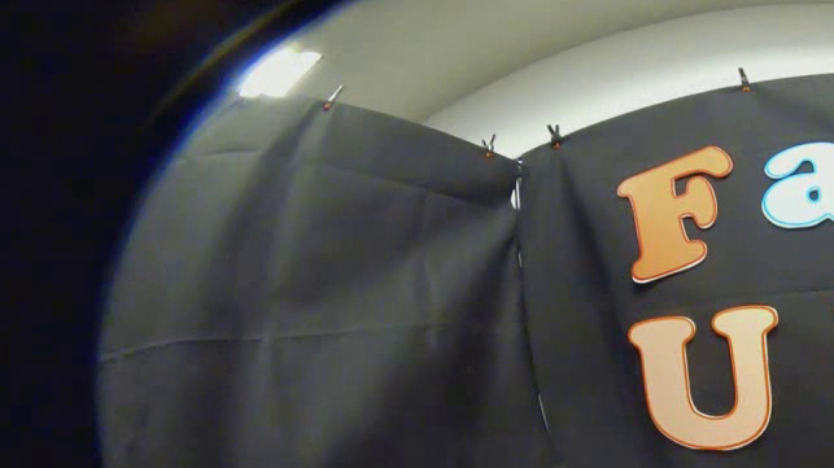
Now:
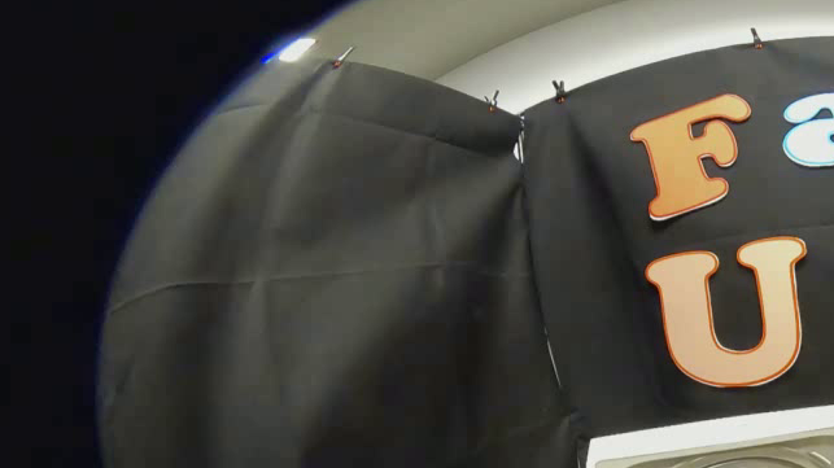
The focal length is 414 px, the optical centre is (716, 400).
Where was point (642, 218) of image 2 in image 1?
[626, 279]
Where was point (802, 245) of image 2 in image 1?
[773, 314]
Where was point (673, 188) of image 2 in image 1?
[655, 250]
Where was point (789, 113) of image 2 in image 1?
[770, 167]
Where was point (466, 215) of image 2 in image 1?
[461, 271]
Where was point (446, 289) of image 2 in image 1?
[441, 346]
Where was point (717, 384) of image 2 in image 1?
[693, 446]
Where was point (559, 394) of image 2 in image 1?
[549, 445]
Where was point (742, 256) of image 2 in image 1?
[717, 323]
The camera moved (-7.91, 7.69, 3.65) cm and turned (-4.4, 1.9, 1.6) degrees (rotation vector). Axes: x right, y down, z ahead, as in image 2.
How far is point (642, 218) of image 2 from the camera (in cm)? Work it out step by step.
In image 1: (626, 279)
Lens distortion: too large to triangulate
Estimated depth: about 82.2 cm
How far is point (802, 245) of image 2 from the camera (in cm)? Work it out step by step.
In image 1: (773, 314)
Lens distortion: too large to triangulate
Estimated depth: about 70.9 cm
